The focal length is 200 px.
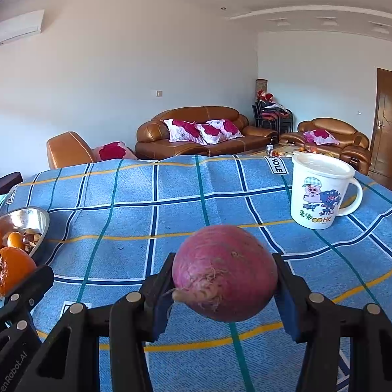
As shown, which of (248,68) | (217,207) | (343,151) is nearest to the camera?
(217,207)

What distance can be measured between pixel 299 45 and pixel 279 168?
441.7 centimetres

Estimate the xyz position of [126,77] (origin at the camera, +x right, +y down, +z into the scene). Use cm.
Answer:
(-95.5, -154.2, 224.5)

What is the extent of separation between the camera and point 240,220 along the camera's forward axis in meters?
0.299

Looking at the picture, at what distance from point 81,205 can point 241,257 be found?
0.355 meters

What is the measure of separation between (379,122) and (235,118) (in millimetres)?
2792

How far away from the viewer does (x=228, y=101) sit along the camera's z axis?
3.523 meters

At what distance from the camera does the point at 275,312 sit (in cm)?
15.1

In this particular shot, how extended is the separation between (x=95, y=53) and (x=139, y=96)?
905 mm

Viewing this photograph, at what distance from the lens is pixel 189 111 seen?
110.71 inches

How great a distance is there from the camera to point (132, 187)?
14.06 inches

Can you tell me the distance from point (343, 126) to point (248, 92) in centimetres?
205.5

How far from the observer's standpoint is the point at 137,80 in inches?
92.50

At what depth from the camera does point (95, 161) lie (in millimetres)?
1212

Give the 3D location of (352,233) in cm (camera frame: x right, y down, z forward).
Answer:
(23.4, 5.6, 23.6)

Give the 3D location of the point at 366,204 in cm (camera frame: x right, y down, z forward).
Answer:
(27.5, 1.0, 24.6)

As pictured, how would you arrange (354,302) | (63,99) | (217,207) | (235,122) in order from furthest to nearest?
(235,122) > (63,99) > (217,207) > (354,302)

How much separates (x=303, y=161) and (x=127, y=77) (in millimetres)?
2710

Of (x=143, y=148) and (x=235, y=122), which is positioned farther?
(x=235, y=122)

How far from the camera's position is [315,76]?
2.959m

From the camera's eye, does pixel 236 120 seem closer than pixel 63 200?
No

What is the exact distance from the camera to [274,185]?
34.9 centimetres

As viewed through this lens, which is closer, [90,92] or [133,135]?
[90,92]
